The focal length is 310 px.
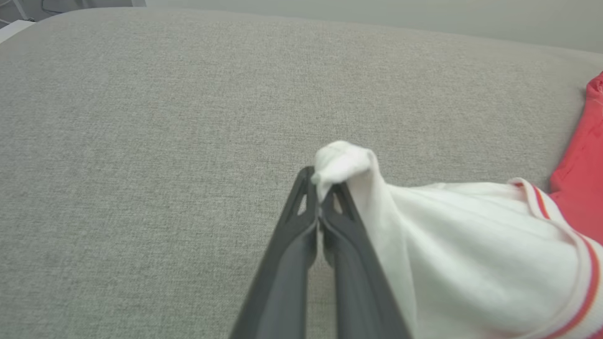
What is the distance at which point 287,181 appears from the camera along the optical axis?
0.660 feet

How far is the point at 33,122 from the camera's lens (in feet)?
0.730

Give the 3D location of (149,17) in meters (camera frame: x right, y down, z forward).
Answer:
(-0.181, -0.182, 0.352)

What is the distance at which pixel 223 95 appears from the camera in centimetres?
25.1

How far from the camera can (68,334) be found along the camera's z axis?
0.473ft

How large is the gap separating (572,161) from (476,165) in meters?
0.082

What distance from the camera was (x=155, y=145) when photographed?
0.213 meters

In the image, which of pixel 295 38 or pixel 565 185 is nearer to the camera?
pixel 565 185

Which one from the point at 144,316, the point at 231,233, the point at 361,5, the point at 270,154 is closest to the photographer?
the point at 144,316

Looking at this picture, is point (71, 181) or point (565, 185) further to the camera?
point (565, 185)

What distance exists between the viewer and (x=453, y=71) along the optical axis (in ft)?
1.008

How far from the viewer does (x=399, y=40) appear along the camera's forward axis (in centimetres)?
35.5

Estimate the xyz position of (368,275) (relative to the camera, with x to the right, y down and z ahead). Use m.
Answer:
(0.015, 0.023, 0.068)

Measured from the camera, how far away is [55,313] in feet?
0.486

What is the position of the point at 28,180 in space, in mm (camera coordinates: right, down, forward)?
(-173, 7, 190)

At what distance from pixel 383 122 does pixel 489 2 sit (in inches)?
20.40

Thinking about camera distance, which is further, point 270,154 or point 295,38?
point 295,38

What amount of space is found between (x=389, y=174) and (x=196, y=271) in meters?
0.136

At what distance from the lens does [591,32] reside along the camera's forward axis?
0.583 m

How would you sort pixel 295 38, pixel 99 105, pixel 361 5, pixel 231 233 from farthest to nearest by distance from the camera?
pixel 361 5 > pixel 295 38 > pixel 99 105 > pixel 231 233

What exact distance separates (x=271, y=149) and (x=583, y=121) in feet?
0.924

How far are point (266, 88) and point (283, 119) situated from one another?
4.1 cm

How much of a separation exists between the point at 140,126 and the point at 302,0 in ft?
1.588
